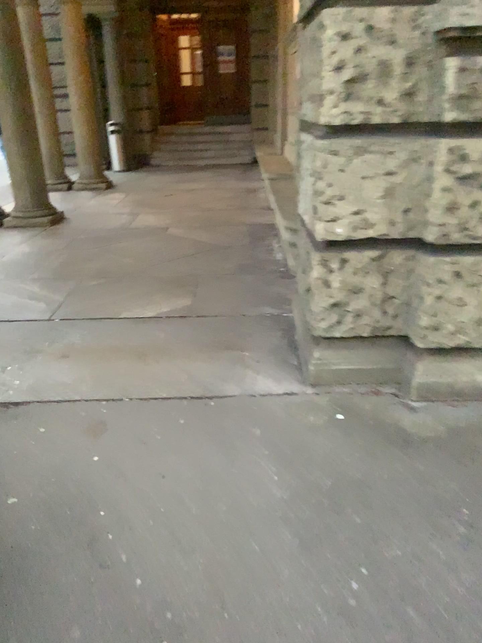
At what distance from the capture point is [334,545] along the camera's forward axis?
1834 mm

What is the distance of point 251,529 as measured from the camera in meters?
1.91

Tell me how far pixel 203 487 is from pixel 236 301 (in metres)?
1.99

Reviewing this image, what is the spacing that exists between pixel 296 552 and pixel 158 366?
1491 millimetres

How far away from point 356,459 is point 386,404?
1.55 feet

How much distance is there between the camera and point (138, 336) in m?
3.42

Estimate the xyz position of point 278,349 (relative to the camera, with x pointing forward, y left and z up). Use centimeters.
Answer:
(324, -24, -21)

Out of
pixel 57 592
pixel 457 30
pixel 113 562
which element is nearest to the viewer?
pixel 57 592

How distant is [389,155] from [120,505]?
1.84 meters

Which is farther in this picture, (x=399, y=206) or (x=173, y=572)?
(x=399, y=206)

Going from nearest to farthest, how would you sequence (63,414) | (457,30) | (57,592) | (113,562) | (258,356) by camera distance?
(57,592) → (113,562) → (457,30) → (63,414) → (258,356)

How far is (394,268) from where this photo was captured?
8.44 ft

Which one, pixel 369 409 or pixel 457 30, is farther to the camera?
pixel 369 409

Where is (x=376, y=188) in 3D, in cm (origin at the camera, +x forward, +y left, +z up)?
(242, -62, 57)

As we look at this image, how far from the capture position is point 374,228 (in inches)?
98.5

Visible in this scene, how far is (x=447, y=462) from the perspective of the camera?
86.9 inches

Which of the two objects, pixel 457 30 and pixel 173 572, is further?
pixel 457 30

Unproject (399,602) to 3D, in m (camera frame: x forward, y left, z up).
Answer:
(1.62, -0.48, -0.87)

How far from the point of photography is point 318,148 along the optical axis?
93.7 inches

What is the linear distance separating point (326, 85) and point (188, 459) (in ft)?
5.62

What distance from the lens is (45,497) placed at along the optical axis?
2.08 m

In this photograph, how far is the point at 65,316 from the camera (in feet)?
12.3

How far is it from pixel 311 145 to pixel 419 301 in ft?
2.96
